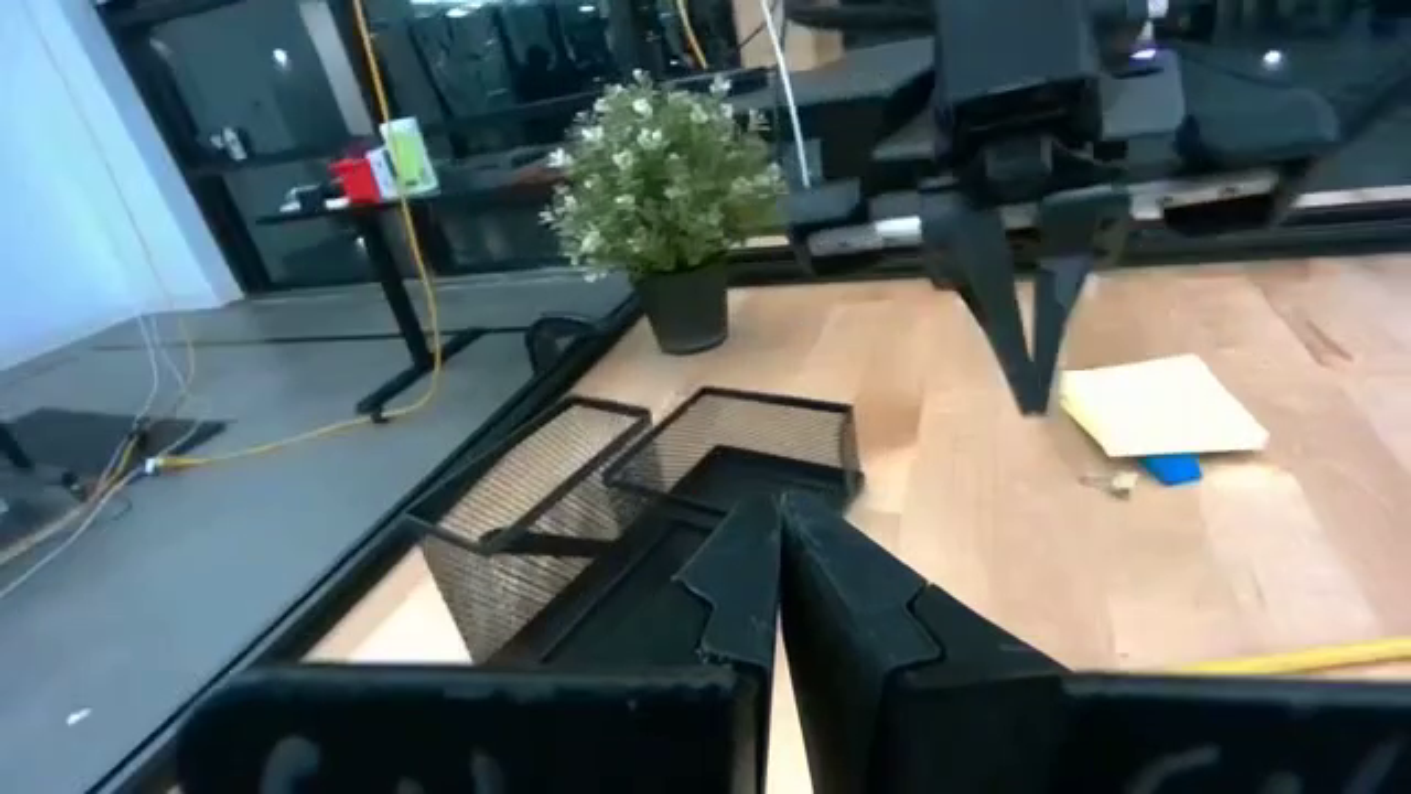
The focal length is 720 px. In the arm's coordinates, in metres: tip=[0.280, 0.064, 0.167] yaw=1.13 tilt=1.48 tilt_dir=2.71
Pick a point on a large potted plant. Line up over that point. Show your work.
Large potted plant: pixel (669, 188)
Spot straight below the gripper: below the image
Error right in the image ≈ -0.042 m
Error up in the image ≈ 0.434 m
Image right, in the arm's axes = (cos(yaw), sin(yaw)) = (cos(1.13), sin(1.13)) = (0.427, 0.904)
Image up, in the arm's axes = (-sin(yaw), cos(yaw)) = (-0.904, 0.427)
Move = error right × image right + error up × image up = -0.042 × (0.427, 0.904) + 0.434 × (-0.904, 0.427) = (-0.410, 0.147) m
Goal = tip + move = (0.280, 0.064) + (-0.410, 0.147) = (-0.130, 0.211) m
Length of the move = √((-0.410)² + 0.147²) = 0.436 m
Lined up before the move (within 0.02 m)? 0.436 ≥ 0.02, so no
